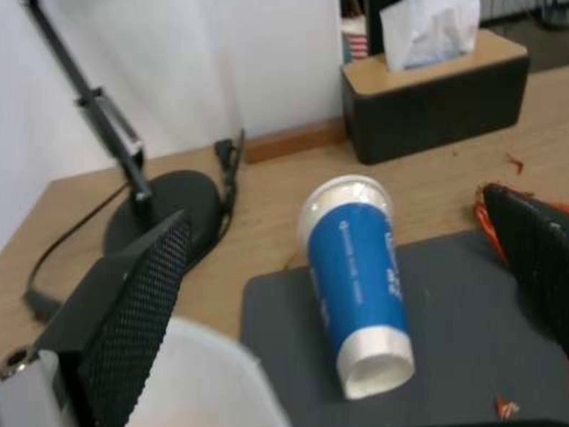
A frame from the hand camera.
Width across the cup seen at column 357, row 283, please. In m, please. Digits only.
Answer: 0.068
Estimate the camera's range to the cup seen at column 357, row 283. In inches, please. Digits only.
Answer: 10.4
